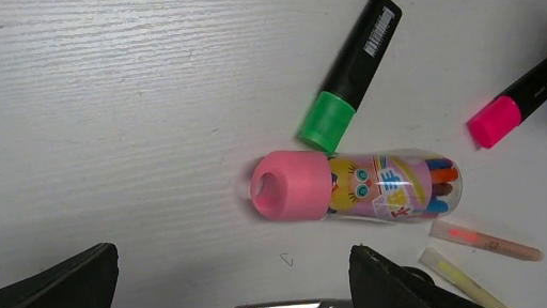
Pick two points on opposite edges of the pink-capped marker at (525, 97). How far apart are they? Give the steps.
Real size ≈ 2.5 cm
Opposite edges: (514, 84), (535, 110)
Apparent size = √((535 − 514)² + (110 − 84)²) = 33 px
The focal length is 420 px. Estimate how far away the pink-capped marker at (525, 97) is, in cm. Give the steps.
Depth = focal length × real size / apparent size = 420 × 2.5 / 33 = 31.8 cm
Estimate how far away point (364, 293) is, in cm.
12.9
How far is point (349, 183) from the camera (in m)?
0.246
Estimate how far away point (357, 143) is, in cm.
28.7
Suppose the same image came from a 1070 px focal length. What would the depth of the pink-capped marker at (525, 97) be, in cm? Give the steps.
Depth = focal length × real size / apparent size = 1070 × 2.5 / 33 = 81.1 cm
